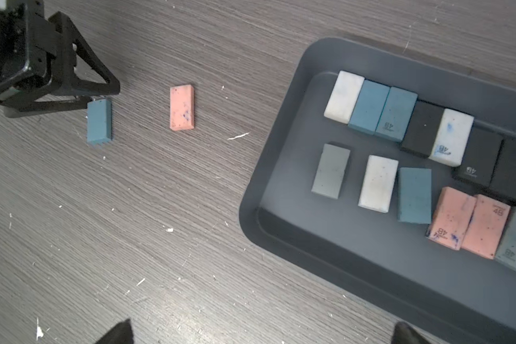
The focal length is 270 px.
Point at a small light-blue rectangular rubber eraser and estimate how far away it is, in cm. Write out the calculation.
Position in the image: (373, 93)
Edge pixels: (360, 131), (377, 83)
Size in pixels = √((377 - 360)² + (131 - 83)²) = 51 px
Real size ≈ 4.5 cm
Distance from the camera = focal length · real size / size in pixels = 270 · 4.5 / 51 = 23.8 cm
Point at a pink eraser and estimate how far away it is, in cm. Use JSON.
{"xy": [490, 212], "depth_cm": 21.8}
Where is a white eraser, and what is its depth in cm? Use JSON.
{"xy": [381, 166], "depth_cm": 23.8}
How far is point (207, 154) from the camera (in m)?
0.289
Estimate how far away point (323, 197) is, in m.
0.257
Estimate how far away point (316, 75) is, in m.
0.276
